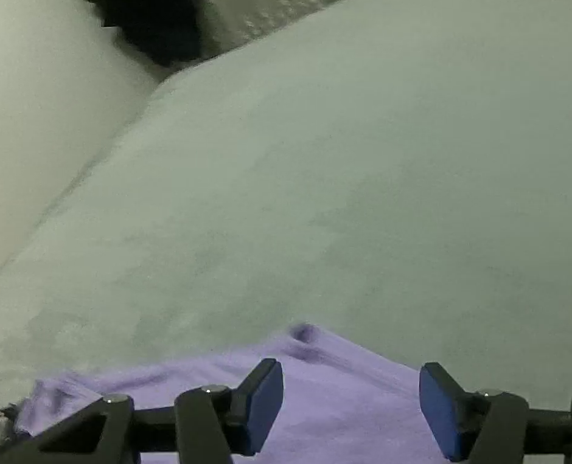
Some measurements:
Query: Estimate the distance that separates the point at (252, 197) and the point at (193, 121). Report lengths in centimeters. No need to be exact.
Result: 63 centimeters.
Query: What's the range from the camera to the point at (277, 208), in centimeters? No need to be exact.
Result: 50 centimeters.
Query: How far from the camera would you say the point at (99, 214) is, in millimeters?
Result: 1001 millimeters.
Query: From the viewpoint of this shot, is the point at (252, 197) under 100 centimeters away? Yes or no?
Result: Yes.
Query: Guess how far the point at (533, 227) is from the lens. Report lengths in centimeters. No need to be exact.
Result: 28 centimeters.
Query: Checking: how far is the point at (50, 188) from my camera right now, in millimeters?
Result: 1936 millimeters.
